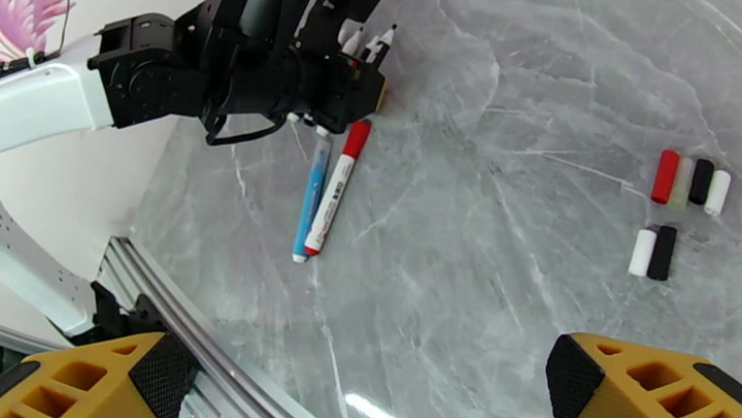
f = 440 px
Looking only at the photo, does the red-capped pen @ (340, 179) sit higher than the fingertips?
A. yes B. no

A. yes

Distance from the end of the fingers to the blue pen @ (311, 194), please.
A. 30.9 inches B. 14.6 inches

B. 14.6 inches

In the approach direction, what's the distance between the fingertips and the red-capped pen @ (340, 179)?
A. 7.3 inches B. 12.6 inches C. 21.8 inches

B. 12.6 inches

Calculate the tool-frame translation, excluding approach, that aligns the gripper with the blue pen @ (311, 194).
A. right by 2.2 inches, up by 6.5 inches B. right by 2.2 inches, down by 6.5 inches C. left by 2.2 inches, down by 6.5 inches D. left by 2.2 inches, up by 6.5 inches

C. left by 2.2 inches, down by 6.5 inches

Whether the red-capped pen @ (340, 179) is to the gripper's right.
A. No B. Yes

A. No

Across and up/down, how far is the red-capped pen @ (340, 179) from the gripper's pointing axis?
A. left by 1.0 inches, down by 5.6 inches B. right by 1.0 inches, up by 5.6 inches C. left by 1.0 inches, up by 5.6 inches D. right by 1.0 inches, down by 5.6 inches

A. left by 1.0 inches, down by 5.6 inches

